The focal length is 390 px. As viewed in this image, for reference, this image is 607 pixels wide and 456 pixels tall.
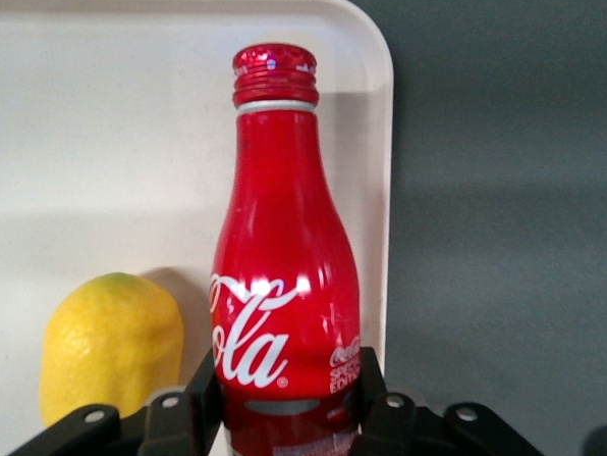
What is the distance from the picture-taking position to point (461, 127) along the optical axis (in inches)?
7.26

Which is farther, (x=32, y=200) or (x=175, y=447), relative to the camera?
(x=32, y=200)

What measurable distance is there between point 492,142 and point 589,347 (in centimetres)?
11.9

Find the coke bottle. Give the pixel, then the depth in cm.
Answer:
(287, 251), 11.3 cm

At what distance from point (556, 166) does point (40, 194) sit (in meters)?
0.249

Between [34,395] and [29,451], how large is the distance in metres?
0.141

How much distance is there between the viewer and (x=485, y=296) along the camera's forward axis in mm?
195

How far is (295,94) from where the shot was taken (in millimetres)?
120

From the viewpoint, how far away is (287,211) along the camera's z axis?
115mm

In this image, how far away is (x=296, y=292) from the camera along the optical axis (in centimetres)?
11.2

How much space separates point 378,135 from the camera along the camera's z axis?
181 millimetres

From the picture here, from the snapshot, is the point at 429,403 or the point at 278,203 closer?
the point at 278,203

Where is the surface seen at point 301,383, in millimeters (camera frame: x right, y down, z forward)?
(0, 45, 113)

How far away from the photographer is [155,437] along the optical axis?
8.9 cm

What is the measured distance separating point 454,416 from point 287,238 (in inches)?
2.52

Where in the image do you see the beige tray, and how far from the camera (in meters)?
[104,108], 0.184 meters

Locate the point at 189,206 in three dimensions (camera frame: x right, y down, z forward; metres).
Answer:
(-0.054, -0.010, 0.189)

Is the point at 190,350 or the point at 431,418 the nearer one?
the point at 431,418

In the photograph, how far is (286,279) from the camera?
0.112 m
